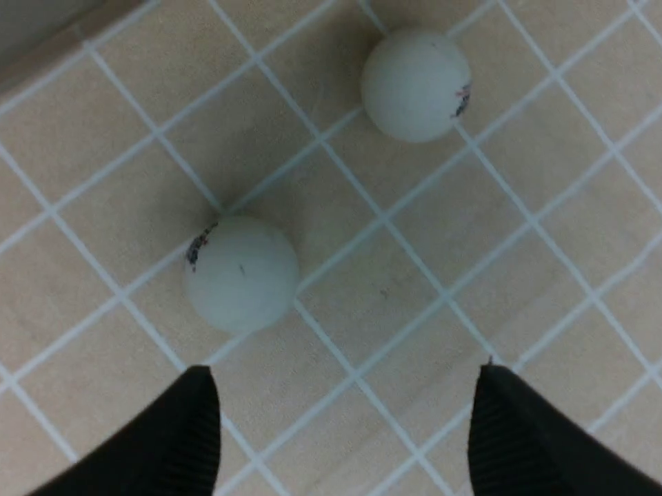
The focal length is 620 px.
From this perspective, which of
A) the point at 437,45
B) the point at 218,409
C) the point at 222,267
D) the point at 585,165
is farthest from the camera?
the point at 585,165

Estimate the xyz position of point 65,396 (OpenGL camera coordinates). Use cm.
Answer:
(-9.4, -5.2, -22.0)

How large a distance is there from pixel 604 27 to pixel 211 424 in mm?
245

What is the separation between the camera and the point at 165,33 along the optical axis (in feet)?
0.781

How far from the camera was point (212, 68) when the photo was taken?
0.240m

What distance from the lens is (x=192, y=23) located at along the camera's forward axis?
240mm

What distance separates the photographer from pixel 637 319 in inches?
10.22

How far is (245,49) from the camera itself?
24.2 cm

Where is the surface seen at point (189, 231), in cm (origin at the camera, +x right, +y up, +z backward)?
(-5.3, 0.6, -23.2)

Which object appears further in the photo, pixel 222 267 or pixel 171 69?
pixel 171 69

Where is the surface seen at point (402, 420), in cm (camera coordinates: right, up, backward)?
(2.8, -6.7, -23.9)

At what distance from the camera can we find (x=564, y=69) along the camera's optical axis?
0.865 feet

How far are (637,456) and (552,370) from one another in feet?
0.167

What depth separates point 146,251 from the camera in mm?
229

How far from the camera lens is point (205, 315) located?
0.207m

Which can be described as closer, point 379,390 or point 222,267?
point 222,267

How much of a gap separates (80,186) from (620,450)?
235mm

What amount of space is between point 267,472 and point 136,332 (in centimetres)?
7.1

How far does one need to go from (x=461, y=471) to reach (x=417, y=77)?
0.150 meters

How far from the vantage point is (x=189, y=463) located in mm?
97

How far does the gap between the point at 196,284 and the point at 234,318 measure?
0.016 metres

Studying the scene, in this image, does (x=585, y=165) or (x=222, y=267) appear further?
(x=585, y=165)

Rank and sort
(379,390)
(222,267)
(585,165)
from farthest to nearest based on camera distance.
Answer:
(585,165), (379,390), (222,267)
